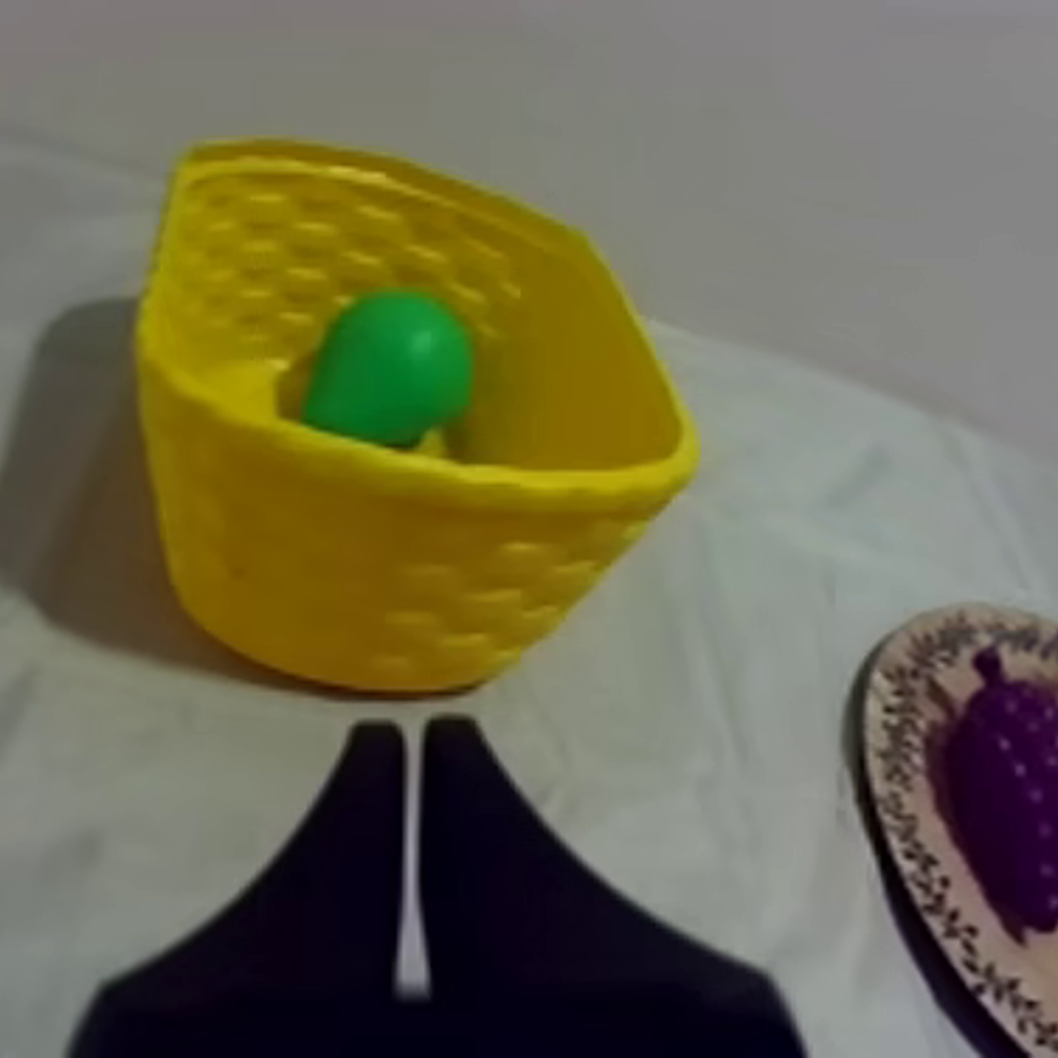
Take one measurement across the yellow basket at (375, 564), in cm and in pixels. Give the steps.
Physical size: about 16.6 cm
Edges: (139, 368), (669, 496)
Apparent size = sqrt((669 - 139)^2 + (496 - 368)^2) = 545 px
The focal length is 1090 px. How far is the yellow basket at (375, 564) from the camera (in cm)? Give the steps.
Distance from the camera = focal length * physical size / apparent size = 1090 * 16.6 / 545 = 33.2 cm
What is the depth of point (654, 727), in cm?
41.4
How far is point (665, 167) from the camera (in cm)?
64.4
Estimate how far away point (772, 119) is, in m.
0.618
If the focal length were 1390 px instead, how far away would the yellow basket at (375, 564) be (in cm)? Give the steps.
Distance from the camera = focal length * physical size / apparent size = 1390 * 16.6 / 545 = 42.3 cm
